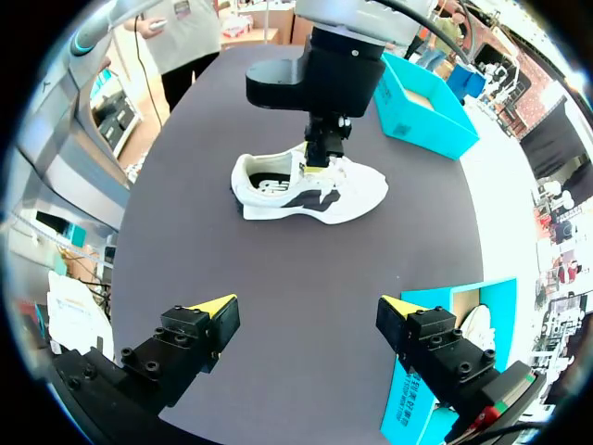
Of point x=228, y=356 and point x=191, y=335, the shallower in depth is point x=191, y=335.
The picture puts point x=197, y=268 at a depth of 31.3 centimetres.
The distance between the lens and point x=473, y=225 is 43.6 centimetres.
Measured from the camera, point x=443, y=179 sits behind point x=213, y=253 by 13.8 centimetres.
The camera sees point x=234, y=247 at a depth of 33.4 centimetres.
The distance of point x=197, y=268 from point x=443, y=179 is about 65.4 centimetres.
